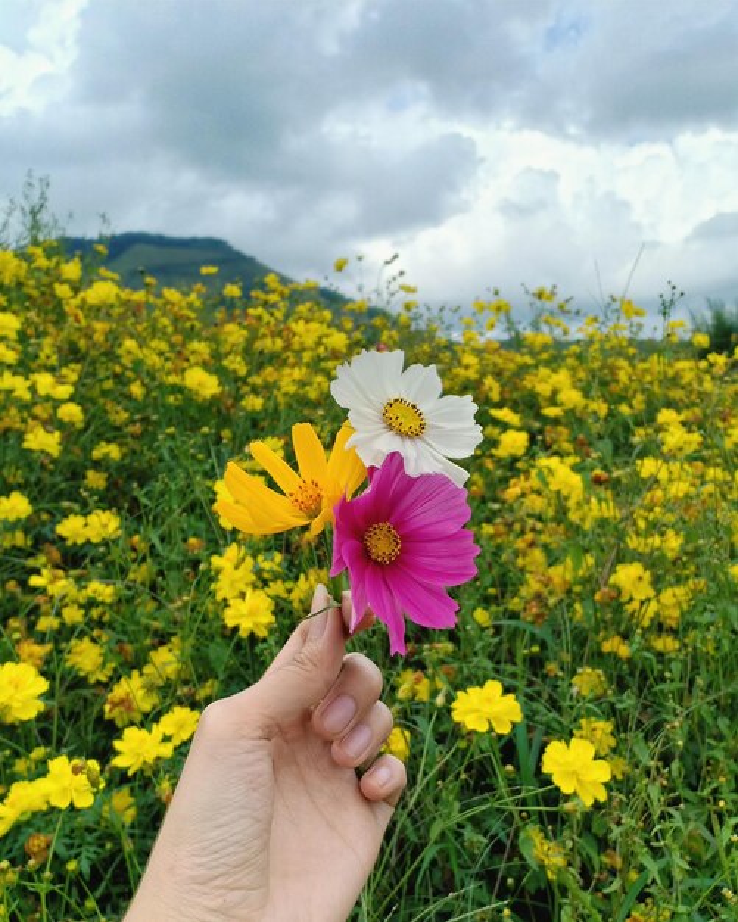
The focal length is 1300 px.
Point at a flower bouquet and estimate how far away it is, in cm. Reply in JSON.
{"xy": [395, 494], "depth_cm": 53.3}
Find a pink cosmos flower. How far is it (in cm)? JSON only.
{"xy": [404, 548], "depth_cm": 54.6}
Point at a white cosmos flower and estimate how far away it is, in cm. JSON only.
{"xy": [405, 414], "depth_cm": 52.9}
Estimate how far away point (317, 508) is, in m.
0.536
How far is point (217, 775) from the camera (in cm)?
63.5
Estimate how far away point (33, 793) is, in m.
0.769
